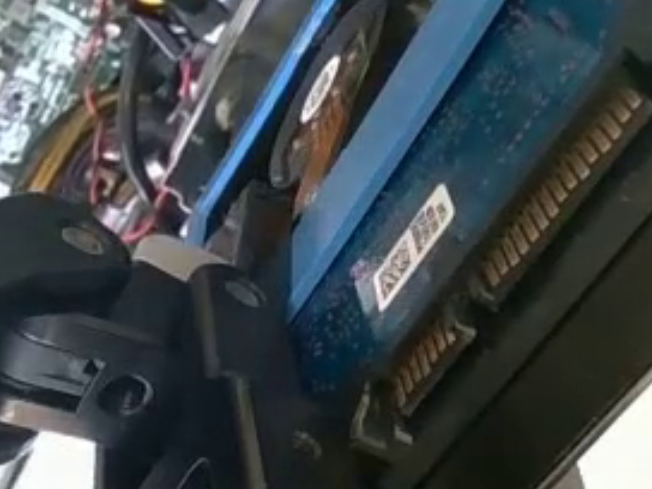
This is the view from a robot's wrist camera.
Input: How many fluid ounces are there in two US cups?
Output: 16 fluid ounces
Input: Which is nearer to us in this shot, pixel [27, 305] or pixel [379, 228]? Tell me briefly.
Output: Comparing pixel [27, 305] and pixel [379, 228], the smaller distance from the camera belongs to pixel [27, 305].
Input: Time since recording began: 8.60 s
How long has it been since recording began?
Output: 8.60 s
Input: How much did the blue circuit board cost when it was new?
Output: The photo doesn't show what the board cost, so I can't tell.
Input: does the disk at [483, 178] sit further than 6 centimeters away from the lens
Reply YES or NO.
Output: YES
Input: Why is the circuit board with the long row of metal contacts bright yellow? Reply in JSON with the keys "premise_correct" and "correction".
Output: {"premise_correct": false, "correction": "The circuit board is blue, not yellow."}
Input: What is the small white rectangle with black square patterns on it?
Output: It's a printed label with what look like machine-readable codes, stuck to the blue circuit board.
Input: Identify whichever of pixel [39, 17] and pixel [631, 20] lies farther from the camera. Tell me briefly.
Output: Of pixel [39, 17] and pixel [631, 20], the camera is farther from pixel [39, 17].
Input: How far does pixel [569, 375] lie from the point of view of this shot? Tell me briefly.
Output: The distance from the camera to pixel [569, 375] is 9.7 centimeters.
